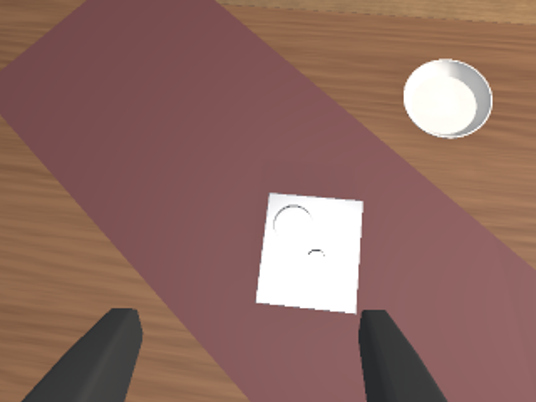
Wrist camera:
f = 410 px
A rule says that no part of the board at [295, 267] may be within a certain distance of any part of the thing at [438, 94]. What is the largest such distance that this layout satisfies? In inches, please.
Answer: 3.0 inches
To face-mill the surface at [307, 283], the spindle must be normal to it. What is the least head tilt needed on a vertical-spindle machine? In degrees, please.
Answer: 0°
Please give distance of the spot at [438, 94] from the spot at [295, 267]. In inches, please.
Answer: 7.3 inches
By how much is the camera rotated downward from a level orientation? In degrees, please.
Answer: 74°
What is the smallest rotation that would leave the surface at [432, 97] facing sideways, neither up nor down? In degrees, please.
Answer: 90°
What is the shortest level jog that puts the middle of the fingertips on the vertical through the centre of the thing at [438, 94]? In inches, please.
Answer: 8.1 inches
